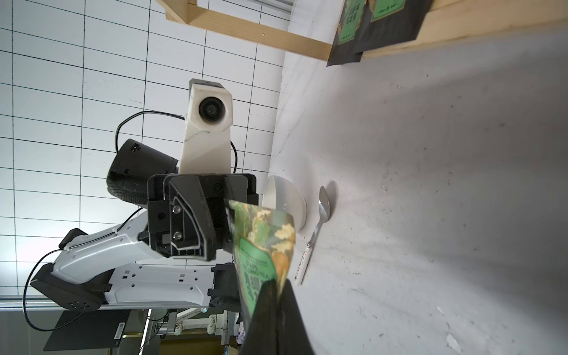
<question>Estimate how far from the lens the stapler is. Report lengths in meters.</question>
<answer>No stapler visible</answer>
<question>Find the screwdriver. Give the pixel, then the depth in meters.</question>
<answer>Screwdriver not found</answer>
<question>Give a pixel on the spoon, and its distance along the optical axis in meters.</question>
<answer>(x=314, y=237), 0.299 meters</answer>
